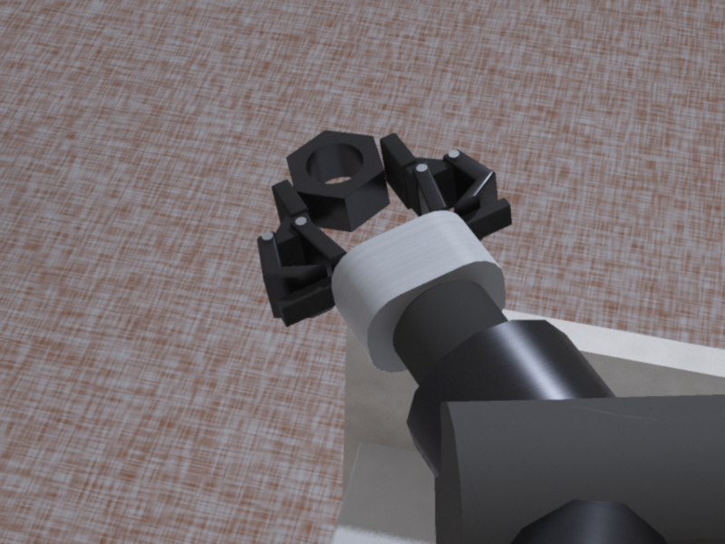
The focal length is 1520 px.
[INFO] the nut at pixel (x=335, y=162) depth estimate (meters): 0.660
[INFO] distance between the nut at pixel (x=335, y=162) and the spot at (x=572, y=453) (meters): 0.218
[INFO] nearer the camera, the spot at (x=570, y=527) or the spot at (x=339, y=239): spot at (x=570, y=527)
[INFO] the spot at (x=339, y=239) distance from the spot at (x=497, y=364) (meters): 1.434
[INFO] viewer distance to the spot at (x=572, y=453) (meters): 0.485
